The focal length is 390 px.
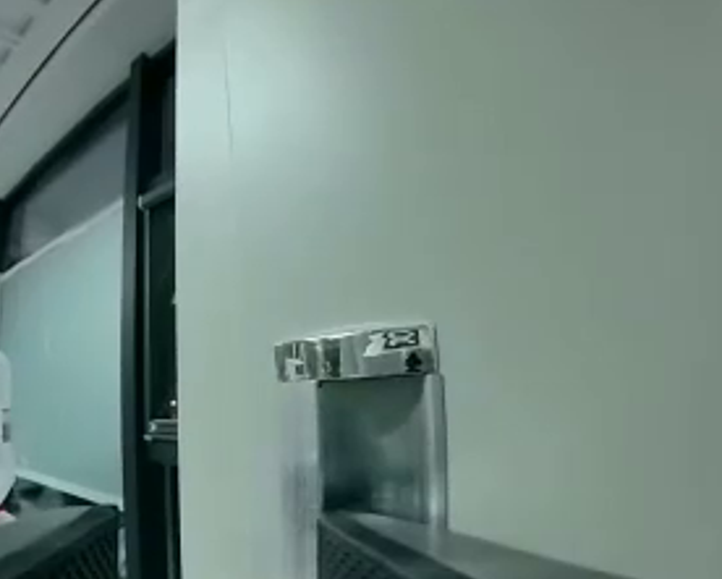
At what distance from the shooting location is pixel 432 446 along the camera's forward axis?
0.286ft

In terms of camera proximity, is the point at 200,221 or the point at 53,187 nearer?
the point at 200,221

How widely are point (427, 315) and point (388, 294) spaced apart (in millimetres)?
10

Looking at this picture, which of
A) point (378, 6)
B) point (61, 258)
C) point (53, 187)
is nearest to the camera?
point (378, 6)

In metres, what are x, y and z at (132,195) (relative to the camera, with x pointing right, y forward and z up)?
(-0.744, 1.161, 0.338)

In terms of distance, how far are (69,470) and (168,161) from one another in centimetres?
139.8

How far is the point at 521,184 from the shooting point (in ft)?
0.30

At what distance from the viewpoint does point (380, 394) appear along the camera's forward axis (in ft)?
0.31

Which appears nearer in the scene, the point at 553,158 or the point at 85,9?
the point at 553,158

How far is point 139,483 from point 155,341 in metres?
0.44

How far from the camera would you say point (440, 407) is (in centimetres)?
8.8

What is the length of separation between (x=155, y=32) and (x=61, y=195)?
1018 mm

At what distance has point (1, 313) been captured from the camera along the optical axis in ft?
5.72

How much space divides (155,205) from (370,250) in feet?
4.16

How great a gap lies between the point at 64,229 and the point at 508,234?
2.10 m

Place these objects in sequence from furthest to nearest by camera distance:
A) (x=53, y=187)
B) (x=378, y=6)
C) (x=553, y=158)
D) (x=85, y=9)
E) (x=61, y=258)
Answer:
1. (x=53, y=187)
2. (x=61, y=258)
3. (x=85, y=9)
4. (x=378, y=6)
5. (x=553, y=158)

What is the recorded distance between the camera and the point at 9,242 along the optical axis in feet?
6.15

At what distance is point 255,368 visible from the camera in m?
0.11

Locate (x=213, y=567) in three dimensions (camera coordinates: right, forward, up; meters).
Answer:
(-0.039, 0.098, -0.085)

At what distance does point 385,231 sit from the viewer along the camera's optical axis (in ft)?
0.33

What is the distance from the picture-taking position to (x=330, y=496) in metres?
0.10

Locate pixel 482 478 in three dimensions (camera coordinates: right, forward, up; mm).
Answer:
(27, 82, -38)

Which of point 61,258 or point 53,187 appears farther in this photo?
point 53,187
